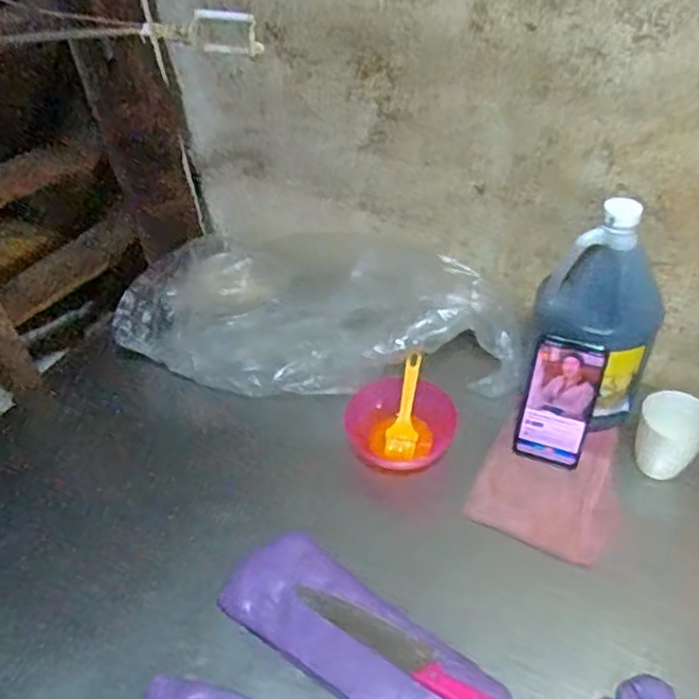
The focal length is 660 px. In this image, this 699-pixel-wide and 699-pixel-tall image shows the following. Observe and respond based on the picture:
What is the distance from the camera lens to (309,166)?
1.022 metres

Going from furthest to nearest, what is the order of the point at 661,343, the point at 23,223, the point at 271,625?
the point at 23,223, the point at 661,343, the point at 271,625

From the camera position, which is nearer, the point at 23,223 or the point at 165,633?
the point at 165,633

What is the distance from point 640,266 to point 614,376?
135mm

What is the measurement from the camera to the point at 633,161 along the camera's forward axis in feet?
2.474

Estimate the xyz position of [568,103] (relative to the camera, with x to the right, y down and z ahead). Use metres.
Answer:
(0.251, -0.283, 0.754)

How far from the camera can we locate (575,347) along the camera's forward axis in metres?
0.750

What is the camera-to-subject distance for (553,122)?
777mm

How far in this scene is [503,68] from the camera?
0.770 m

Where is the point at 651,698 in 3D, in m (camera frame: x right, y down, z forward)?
(0.273, 0.315, 0.593)

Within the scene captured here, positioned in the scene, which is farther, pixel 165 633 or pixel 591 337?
pixel 591 337

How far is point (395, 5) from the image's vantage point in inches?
31.04

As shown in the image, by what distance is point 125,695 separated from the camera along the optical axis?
2.139 ft

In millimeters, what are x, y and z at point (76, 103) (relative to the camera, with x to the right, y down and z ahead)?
(-421, -380, 1012)

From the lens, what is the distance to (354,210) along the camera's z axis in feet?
3.385

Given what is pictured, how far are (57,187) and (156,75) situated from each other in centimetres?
25.3

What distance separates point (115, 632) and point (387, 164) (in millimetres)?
689

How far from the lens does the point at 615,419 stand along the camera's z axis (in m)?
0.837

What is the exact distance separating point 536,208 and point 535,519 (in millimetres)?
397

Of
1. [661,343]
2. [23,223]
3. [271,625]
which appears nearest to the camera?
[271,625]

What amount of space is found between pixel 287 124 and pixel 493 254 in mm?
368

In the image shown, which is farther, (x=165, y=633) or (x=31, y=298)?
(x=31, y=298)

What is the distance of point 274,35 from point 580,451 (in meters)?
0.687
